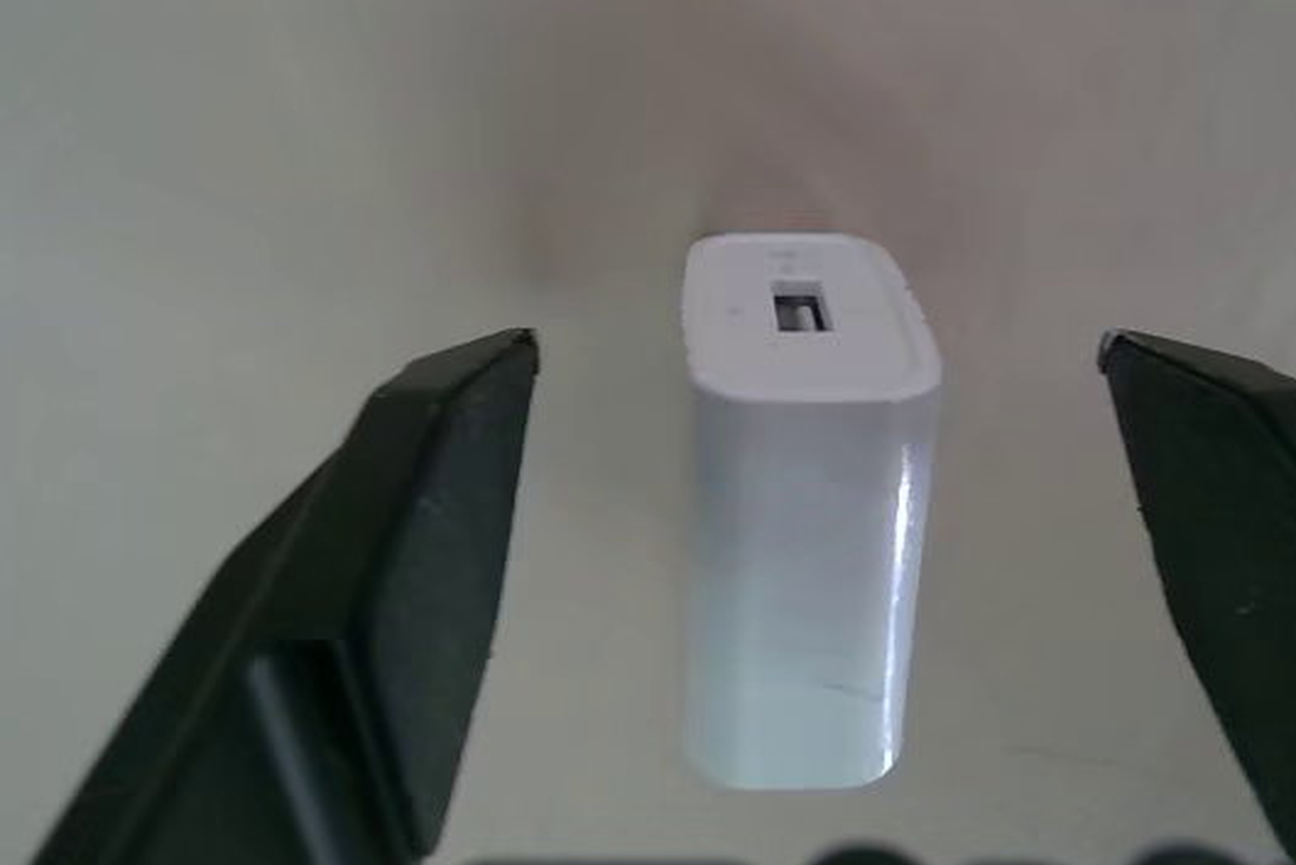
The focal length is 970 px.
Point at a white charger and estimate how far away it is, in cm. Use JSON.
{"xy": [814, 366], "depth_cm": 9.8}
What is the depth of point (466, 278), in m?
0.12
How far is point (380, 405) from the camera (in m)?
0.08
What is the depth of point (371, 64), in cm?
10.9
